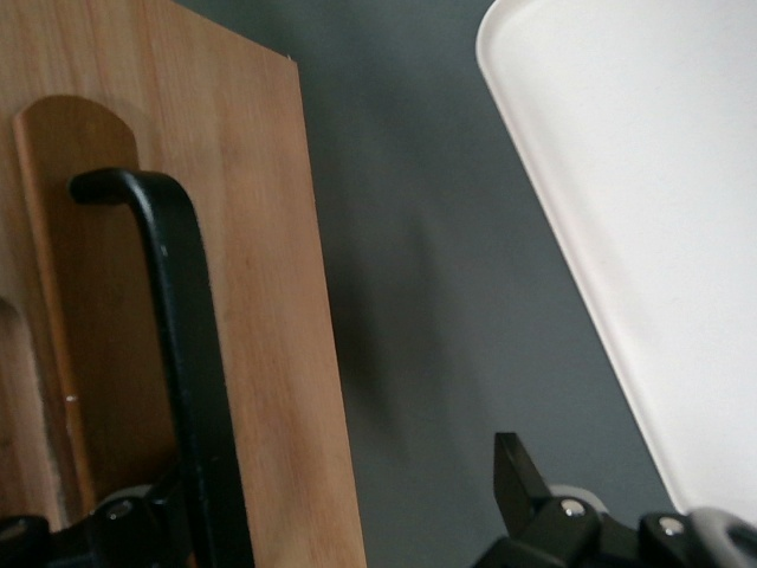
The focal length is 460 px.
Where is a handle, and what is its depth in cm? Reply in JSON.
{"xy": [178, 355], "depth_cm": 9.9}
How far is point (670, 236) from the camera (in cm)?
29.0
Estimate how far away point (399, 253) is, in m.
0.383
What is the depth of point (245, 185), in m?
0.177
